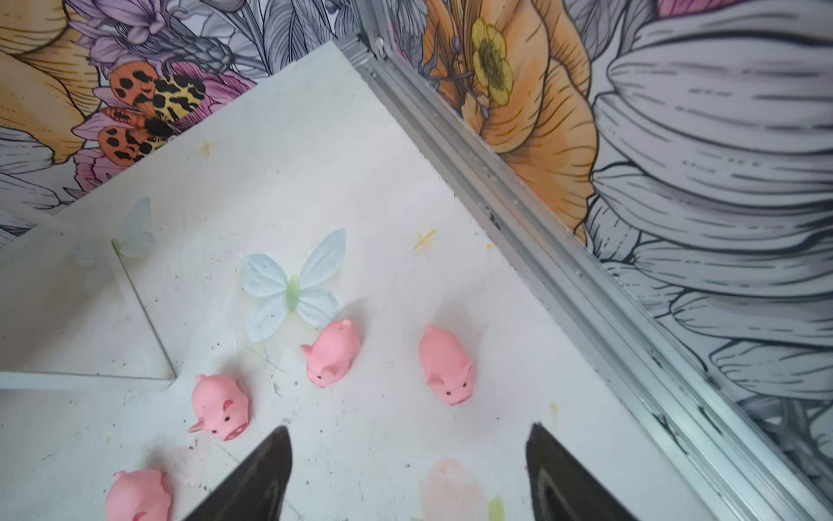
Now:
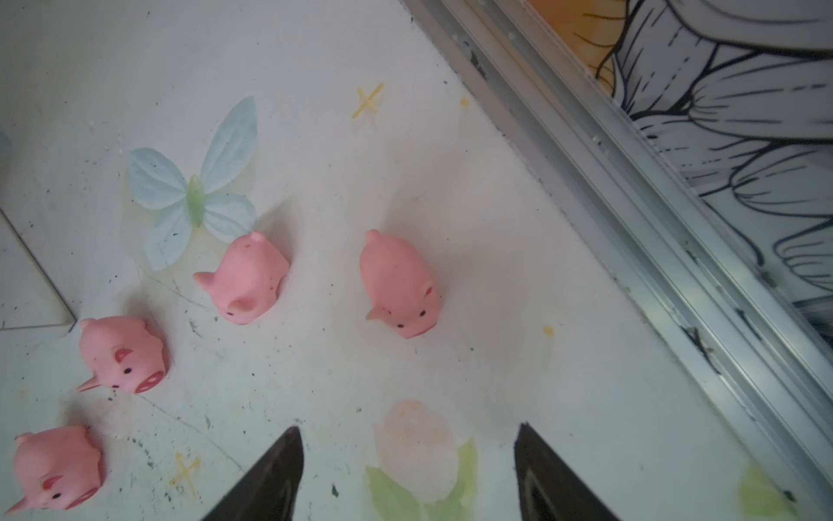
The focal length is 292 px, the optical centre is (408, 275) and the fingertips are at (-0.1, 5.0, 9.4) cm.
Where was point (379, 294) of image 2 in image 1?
[435, 368]
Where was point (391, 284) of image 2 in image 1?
[444, 361]
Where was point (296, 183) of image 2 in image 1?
[369, 287]
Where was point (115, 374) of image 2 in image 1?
[217, 421]
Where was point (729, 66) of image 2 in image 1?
[649, 243]
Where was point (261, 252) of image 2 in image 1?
[349, 333]
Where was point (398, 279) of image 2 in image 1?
[449, 359]
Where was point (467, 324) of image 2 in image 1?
[494, 398]
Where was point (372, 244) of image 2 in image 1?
[429, 333]
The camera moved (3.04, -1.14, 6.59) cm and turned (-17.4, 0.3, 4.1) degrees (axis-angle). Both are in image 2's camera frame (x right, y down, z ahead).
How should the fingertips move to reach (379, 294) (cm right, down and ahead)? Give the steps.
Match in image 1: (435, 368)
Lens distortion: small
Without the rotation = (435, 368) rotated by (17.4, -0.3, -4.1) degrees = (435, 274)
Shift in x = 435 − 379 = 56 px
Pixels from centre = 435 − 408 = 27 px
Depth = (focal length × move right − pixels from centre × move ahead) / shift = (292 × 3.04 − 27 × 6.59) / 56 = (887.68 − 177.93) / 56 = 709.75 / 56 = 12.7 cm
Right of the camera = (x − centre x) × depth / focal length = (379 − 408) × 12.7 / 292 = -1.3 cm
Down from the camera = (y − centre y) × depth / focal length = (294 − 275) × 12.7 / 292 = 0.8 cm
From the fingertips = (right, down, depth) − fingertips = (-1.3, 0.8, 12.7) − (-0.1, 5.0, 9.4) = (-1.2, -4.2, 3.3) cm
If I closed now, would that point be between the fingertips? no
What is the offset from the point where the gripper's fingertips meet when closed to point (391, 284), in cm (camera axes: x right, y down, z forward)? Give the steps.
Match in image 1: (444, 361)
Lens distortion: small
Without the rotation = (444, 361) rotated by (17.4, -0.3, -4.1) degrees = (444, 267)
Shift in x = 444 − 391 = 53 px
Pixels from centre = 444 − 408 = 36 px
Depth = (focal length × move right − pixels from centre × move ahead) / shift = (292 × 3.04 − 36 × 6.59) / 53 = (887.68 − 237.24) / 53 = 650.44 / 53 = 12.3 cm
Right of the camera = (x − centre x) × depth / focal length = (391 − 408) × 12.3 / 292 = -0.7 cm
Down from the camera = (y − centre y) × depth / focal length = (284 − 275) × 12.3 / 292 = 0.4 cm
From the fingertips = (right, down, depth) − fingertips = (-0.7, 0.4, 12.3) − (-0.1, 5.0, 9.4) = (-0.6, -4.6, 2.9) cm
If I closed now, would that point be between the fingertips? no
